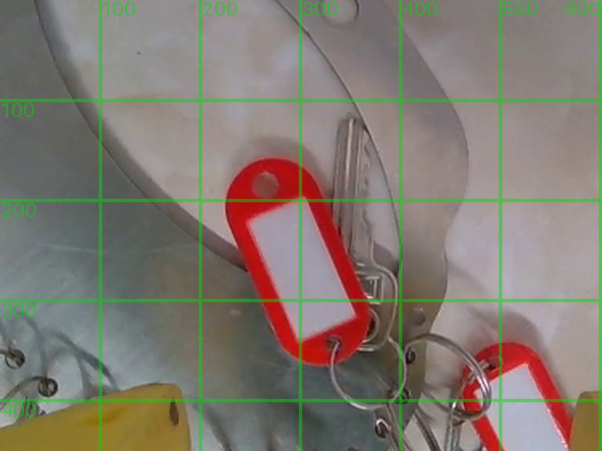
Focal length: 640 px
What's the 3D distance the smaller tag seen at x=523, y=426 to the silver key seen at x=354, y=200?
About 7cm, straight-line.

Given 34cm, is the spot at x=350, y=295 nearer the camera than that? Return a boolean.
True

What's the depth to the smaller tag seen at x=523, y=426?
Depth: 15cm.

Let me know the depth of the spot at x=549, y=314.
Somewhere near 15cm.

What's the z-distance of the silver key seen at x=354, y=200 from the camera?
15cm.

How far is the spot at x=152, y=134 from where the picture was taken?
It's about 15cm away.

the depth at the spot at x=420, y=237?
Maybe 15cm.

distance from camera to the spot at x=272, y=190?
Its depth is about 15cm.

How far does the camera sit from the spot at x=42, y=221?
15cm from the camera.

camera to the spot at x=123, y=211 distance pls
Approximately 15cm.

